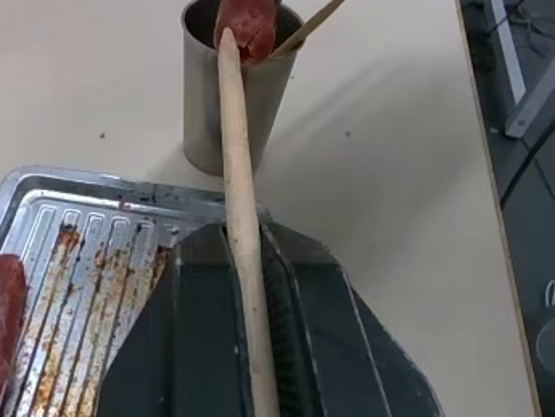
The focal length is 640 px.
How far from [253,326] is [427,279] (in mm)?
254

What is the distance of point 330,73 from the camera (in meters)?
0.431

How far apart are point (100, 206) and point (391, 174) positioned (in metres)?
0.166

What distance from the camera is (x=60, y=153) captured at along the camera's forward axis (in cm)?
33.8

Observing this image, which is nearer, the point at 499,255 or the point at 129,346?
the point at 129,346

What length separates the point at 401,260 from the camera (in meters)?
0.326

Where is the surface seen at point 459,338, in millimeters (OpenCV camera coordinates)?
(82, 59, 299)

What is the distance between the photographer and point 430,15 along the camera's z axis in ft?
1.671

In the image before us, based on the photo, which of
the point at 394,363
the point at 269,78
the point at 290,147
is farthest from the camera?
the point at 290,147

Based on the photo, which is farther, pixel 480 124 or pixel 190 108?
pixel 480 124

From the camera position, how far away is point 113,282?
0.924 ft

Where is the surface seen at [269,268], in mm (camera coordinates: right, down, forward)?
(-1, 8, 81)

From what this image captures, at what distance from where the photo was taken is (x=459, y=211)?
1.170 feet

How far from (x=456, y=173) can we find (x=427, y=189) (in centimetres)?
2.6

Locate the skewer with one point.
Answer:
(240, 189)

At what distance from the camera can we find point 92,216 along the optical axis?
1.010ft

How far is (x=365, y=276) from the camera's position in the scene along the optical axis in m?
0.315

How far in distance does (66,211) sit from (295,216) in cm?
11.8
